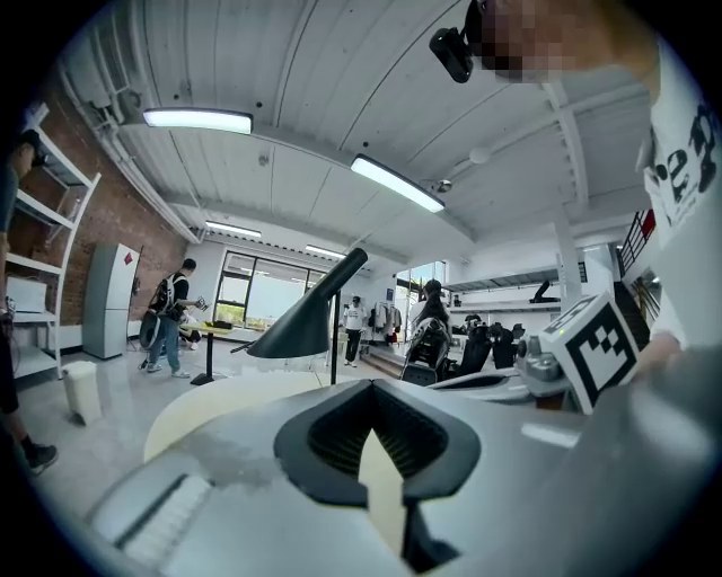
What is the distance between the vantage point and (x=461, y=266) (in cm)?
582.9

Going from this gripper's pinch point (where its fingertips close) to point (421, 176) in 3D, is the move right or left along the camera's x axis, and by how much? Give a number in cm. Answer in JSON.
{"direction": "right", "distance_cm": 60.6}

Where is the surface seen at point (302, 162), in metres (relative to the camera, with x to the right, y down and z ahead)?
(-0.681, -1.425, 1.550)

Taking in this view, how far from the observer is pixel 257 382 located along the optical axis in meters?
0.623

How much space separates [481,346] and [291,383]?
153.6cm

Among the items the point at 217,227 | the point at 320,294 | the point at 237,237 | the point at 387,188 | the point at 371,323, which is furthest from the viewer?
the point at 371,323

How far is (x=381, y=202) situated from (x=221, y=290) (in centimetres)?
420.5

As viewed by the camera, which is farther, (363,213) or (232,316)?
(232,316)

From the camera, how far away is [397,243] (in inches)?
129.24

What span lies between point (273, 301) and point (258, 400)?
4.126 meters

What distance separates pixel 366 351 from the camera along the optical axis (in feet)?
15.284

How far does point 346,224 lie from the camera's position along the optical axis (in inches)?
110.36

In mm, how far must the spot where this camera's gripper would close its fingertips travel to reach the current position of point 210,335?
2196

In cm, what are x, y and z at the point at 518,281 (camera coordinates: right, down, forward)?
(195.7, -13.6, 173.6)

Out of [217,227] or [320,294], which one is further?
[217,227]

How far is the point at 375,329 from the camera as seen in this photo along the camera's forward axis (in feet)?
16.289

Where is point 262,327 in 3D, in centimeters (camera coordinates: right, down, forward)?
(-261.5, 91.2, 391.8)

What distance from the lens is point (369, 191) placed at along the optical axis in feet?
6.410

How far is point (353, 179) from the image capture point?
5.863 feet

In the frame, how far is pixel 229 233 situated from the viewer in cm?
334.8

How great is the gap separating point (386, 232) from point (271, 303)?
130.84 inches

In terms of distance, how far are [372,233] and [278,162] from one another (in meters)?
1.911

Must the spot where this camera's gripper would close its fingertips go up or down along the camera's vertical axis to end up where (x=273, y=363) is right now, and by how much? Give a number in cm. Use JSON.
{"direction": "down", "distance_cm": 123.7}

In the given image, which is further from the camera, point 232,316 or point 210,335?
point 232,316

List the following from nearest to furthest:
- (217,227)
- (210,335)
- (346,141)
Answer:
1. (346,141)
2. (210,335)
3. (217,227)

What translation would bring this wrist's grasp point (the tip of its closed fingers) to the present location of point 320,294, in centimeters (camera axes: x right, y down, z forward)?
(-8.5, -4.8, 18.3)

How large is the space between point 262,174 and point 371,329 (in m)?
4.400
